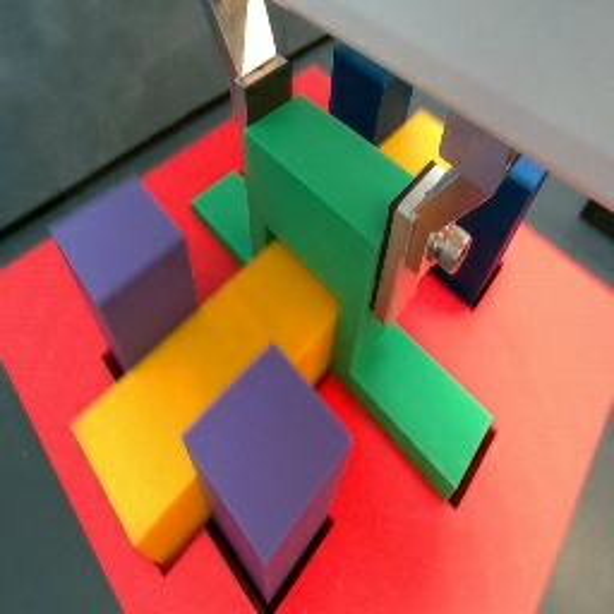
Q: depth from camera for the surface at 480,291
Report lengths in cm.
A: approx. 19.2 cm
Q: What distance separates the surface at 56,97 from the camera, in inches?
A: approx. 10.4 in
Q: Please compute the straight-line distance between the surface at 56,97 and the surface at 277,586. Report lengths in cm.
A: approx. 28.5 cm
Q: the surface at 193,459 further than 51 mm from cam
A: yes
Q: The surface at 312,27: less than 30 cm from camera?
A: no
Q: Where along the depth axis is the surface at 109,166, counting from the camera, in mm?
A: approx. 295 mm
